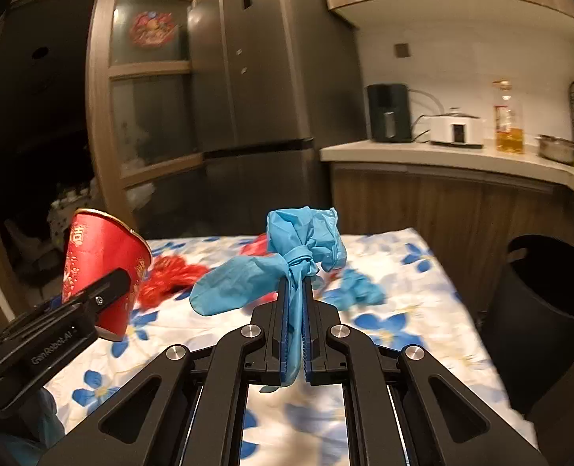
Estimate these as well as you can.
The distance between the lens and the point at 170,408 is 4.8 centimeters.
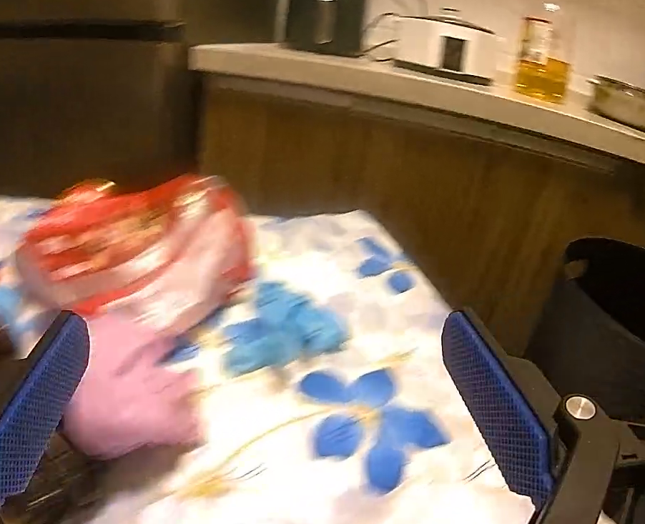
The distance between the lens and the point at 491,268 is 91.8 centimeters.
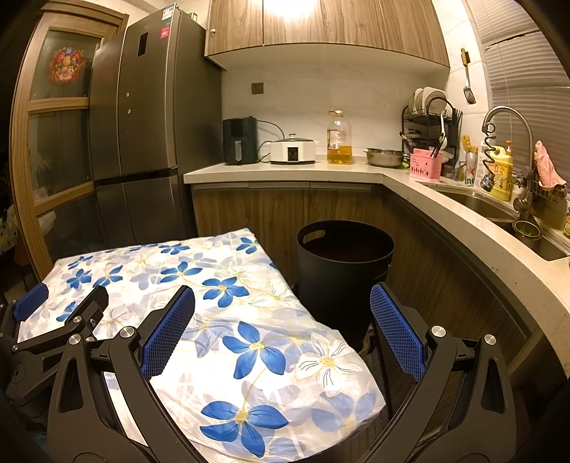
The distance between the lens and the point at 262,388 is 22.4 centimeters.
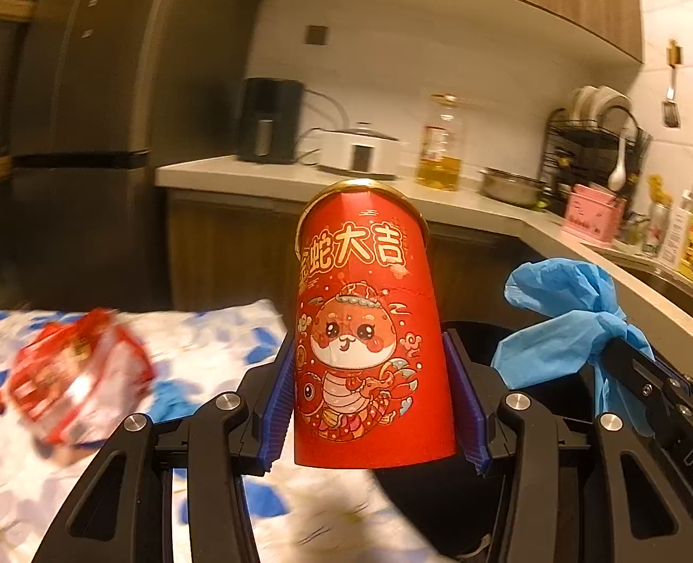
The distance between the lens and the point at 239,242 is 84.2 centimeters.
